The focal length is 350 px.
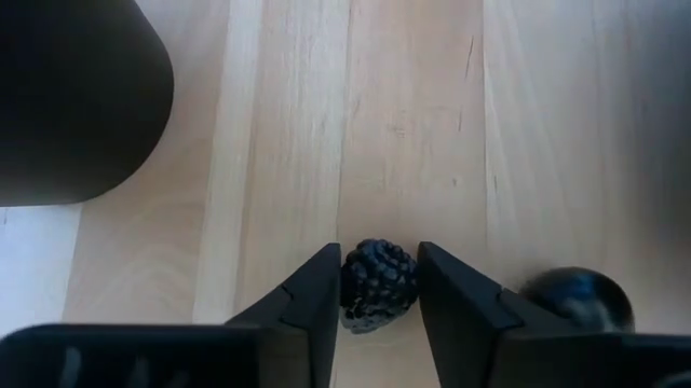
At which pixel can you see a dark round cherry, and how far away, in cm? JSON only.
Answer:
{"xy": [571, 300], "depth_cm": 8.4}

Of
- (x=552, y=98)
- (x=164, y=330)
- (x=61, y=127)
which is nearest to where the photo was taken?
(x=164, y=330)

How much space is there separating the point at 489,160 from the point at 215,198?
0.281 ft

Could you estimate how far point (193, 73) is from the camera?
11.9 centimetres

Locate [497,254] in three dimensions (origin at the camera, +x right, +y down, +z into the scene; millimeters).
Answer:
(43, 16, 100)

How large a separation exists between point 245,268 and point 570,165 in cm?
10.2

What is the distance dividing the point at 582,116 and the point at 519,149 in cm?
2.1

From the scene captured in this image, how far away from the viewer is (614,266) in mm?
97

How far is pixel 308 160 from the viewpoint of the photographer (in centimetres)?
11.0

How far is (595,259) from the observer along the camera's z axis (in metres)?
0.097

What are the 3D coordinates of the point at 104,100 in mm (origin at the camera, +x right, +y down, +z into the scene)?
(-64, -26, 91)

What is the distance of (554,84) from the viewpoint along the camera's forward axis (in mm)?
106

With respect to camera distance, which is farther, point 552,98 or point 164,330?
point 552,98

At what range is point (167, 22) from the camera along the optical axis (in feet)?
0.402

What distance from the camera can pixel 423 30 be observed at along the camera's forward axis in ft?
0.369

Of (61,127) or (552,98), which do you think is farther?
(552,98)

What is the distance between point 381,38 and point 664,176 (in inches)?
3.66

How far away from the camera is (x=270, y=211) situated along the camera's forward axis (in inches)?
4.28

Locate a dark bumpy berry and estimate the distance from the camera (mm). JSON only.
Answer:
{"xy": [377, 282], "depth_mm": 91}
